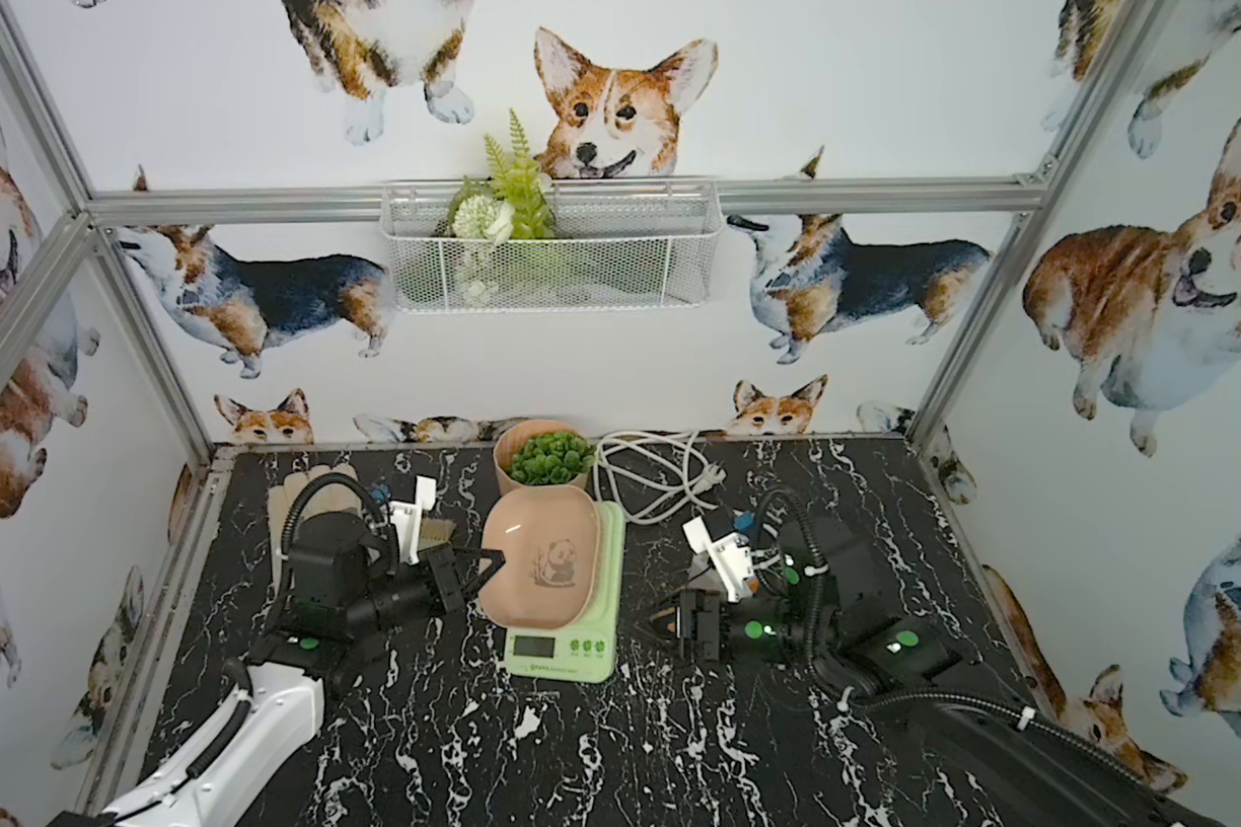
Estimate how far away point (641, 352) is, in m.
1.156
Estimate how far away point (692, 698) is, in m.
0.956
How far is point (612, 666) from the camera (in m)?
0.734
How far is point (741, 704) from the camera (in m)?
0.949
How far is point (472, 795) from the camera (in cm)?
88.1
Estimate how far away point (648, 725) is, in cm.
93.5
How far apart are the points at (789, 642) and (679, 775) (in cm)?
31.2
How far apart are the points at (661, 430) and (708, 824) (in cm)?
64.3
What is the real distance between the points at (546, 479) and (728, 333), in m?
0.370
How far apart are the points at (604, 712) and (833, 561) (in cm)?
44.1
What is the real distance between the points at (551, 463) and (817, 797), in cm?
52.1
